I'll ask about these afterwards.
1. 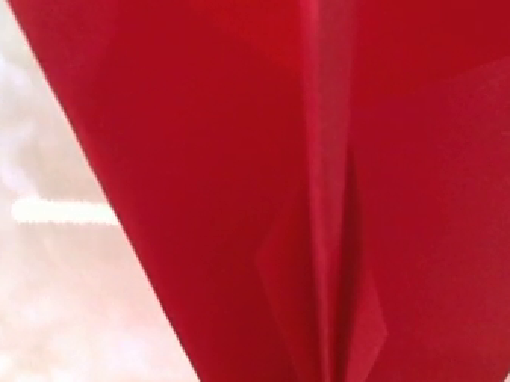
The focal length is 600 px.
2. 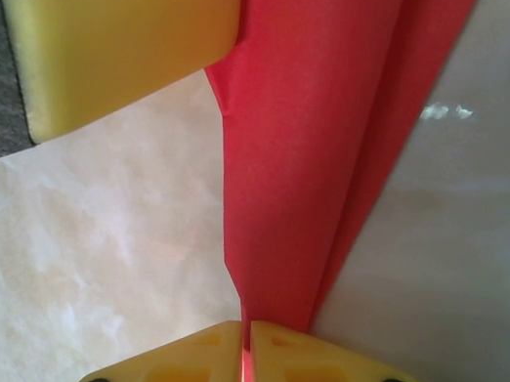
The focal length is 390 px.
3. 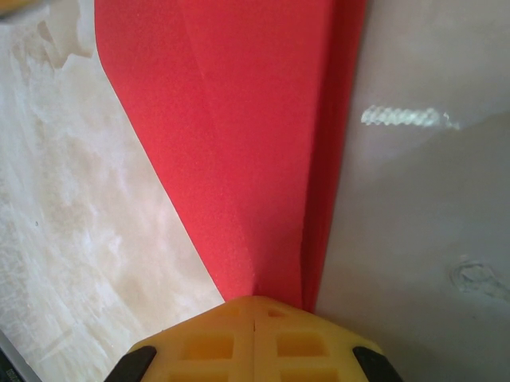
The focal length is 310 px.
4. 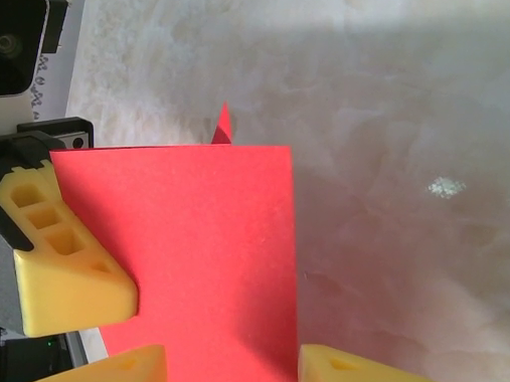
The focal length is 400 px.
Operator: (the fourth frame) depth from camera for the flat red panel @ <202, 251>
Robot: The camera is separated from the flat red panel @ <202, 251> by 10.3 cm.
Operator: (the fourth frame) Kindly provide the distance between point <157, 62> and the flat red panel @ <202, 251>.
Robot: distance from point <157, 62> to the flat red panel @ <202, 251> is roughly 26.0 cm
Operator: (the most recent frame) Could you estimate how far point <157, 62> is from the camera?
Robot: The photo places point <157, 62> at a depth of 32.4 cm.
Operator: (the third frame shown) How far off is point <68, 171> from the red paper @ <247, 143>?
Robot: The red paper @ <247, 143> and point <68, 171> are 11.3 cm apart.
